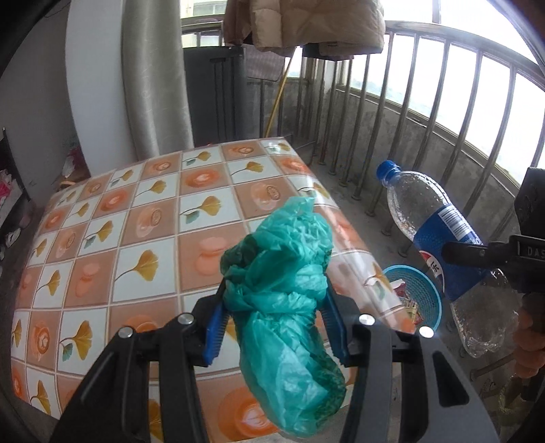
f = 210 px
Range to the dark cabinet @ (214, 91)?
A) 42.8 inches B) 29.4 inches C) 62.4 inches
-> B
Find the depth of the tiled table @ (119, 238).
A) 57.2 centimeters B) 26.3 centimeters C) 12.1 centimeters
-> B
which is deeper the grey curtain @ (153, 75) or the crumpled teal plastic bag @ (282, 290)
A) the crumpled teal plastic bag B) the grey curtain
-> B
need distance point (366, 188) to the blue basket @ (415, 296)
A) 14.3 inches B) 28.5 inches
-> B
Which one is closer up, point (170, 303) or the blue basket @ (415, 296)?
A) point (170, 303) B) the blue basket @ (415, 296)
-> A
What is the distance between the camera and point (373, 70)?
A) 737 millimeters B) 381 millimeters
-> A
